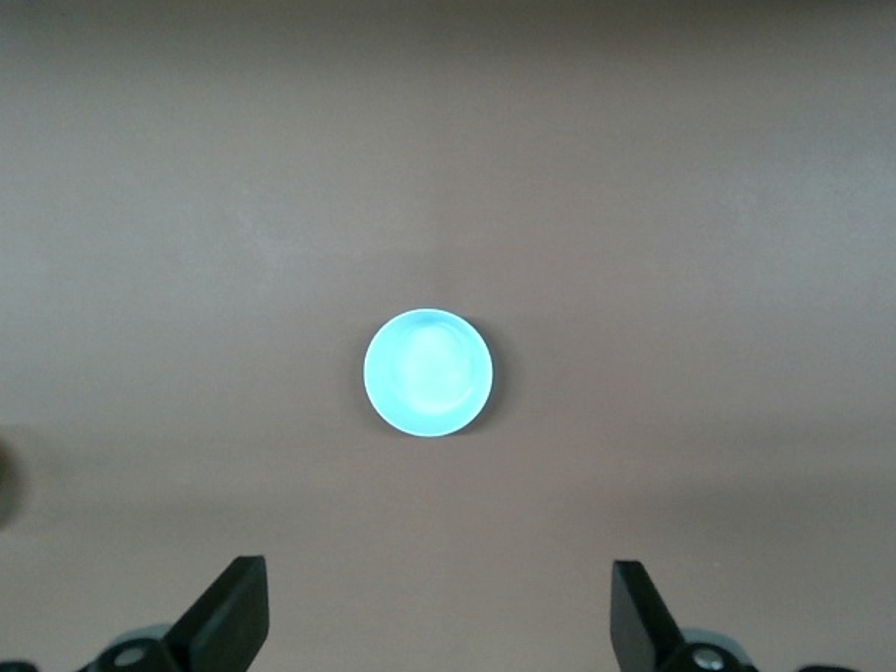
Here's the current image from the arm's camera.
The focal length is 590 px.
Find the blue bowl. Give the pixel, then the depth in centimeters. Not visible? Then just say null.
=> 430,373, 58.3 cm
